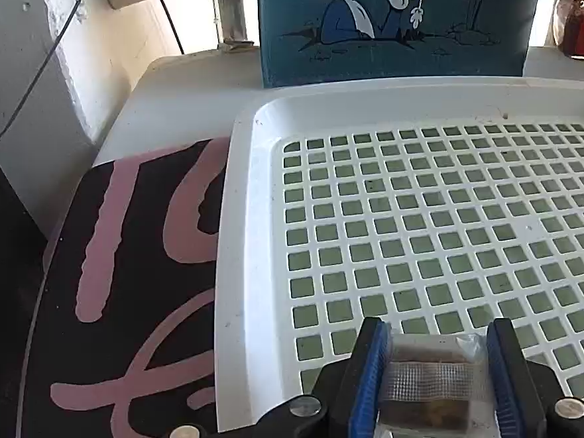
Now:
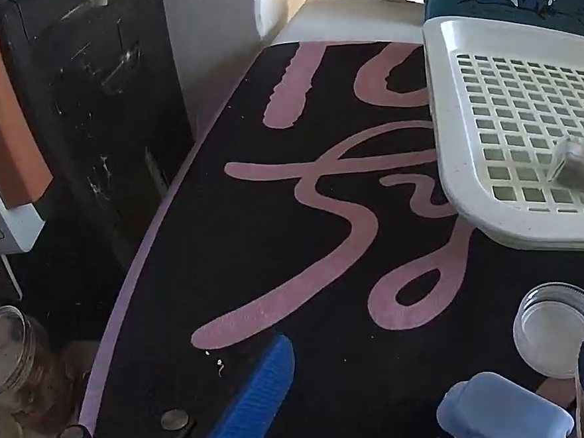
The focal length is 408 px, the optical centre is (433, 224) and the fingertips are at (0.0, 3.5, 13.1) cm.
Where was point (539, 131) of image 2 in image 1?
[377, 280]
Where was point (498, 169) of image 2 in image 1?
[313, 375]
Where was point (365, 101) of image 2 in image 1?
[173, 258]
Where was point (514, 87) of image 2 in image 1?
[352, 193]
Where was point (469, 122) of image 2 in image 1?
[277, 298]
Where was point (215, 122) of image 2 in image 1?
[36, 316]
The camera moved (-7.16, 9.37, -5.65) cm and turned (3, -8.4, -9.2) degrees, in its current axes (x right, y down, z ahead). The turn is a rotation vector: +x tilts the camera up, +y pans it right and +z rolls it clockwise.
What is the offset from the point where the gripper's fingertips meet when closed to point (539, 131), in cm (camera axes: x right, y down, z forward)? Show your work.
Same point in image 1: (377, 280)
Lens distortion: small
Without the rotation = (377, 280) rotated by (-3, 8.4, 9.2) degrees = (427, 296)
Shift in y = 296 - 131 = 165 px
Pixels from centre = 296 - 224 = 72 px
Depth = (focal length · move down - pixels from centre · move ahead) / shift = (408 · 9.37 - 72 · (-5.65)) / 165 = (3822.96 - (-406.8)) / 165 = 4229.76 / 165 = 25.6 cm
Right of the camera ≈ 7.0 cm
Down from the camera ≈ -6.1 cm
From the fingertips = (right, down, depth) - fingertips = (7.0, -6.1, 25.6) - (0.0, 3.5, 13.1) = (7.0, -9.6, 12.5) cm
Between the fingers? no
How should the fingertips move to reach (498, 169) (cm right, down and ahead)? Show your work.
Same point in image 1: (313, 375)
Lens distortion: large, but it has little effect on this depth
Without the rotation = (313, 375) rotated by (-3, 8.4, 9.2) degrees = (350, 378)
Shift in y = 378 - 169 = 209 px
Pixels from centre = 378 - 224 = 154 px
Depth = (focal length · move down - pixels from centre · move ahead) / shift = (408 · 9.37 - 154 · (-5.65)) / 209 = (3822.96 - (-870.1)) / 209 = 4693.06 / 209 = 22.5 cm
Right of the camera = (x - centre x) · depth / focal length = (498 - 433) · 22.5 / 408 = 3.6 cm
Down from the camera = (y - centre y) · depth / focal length = (169 - 224) · 22.5 / 408 = -3.0 cm
From the fingertips = (right, down, depth) - fingertips = (3.6, -3.0, 22.5) - (0.0, 3.5, 13.1) = (3.6, -6.5, 9.4) cm
Between the fingers? no
